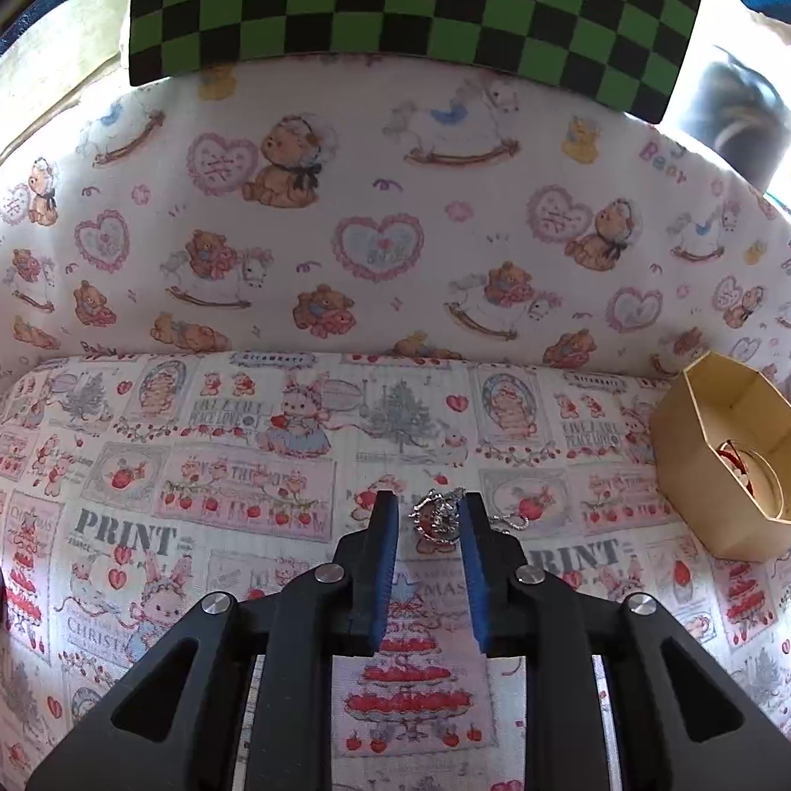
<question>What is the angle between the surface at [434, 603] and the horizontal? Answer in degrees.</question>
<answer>0 degrees</answer>
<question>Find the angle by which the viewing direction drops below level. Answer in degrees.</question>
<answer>50 degrees</answer>
